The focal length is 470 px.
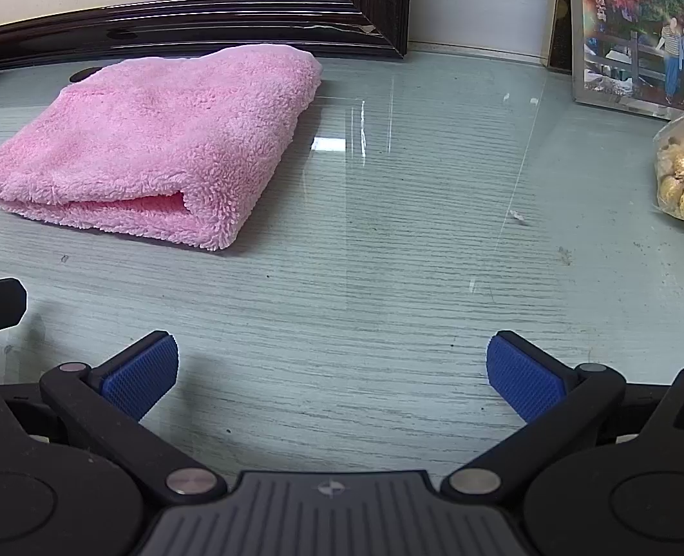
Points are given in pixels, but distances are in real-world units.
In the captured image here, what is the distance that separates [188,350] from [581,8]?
356 millimetres

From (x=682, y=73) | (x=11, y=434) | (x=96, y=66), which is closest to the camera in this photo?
(x=11, y=434)

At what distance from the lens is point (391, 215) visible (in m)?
0.22

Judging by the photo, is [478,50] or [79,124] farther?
[478,50]

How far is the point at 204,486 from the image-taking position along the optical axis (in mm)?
57

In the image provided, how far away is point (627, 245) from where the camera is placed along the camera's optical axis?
20.2 cm

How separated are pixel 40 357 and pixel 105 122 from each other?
13.4 centimetres

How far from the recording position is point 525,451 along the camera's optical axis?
0.205ft

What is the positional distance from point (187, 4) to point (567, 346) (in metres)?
0.37

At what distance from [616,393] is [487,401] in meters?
0.08

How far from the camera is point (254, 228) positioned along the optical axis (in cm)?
20.9

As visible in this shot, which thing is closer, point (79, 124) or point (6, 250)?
point (6, 250)

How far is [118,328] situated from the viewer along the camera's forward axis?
16.8 cm

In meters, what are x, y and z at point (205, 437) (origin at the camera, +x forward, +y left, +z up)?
(0.140, 0.042, -0.050)

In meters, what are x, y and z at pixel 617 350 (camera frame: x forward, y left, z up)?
(0.161, -0.105, -0.030)

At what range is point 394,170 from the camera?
0.796ft

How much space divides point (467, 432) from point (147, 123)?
205 mm

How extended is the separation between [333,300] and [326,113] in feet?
0.51

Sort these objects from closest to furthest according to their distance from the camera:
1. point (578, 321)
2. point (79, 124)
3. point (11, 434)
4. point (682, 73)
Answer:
point (11, 434) → point (578, 321) → point (79, 124) → point (682, 73)

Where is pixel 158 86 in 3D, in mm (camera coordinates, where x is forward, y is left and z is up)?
(249, 108, 110)

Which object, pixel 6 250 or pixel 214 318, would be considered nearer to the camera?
pixel 214 318

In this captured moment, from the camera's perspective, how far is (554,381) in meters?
0.09

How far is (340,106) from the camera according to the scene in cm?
29.4
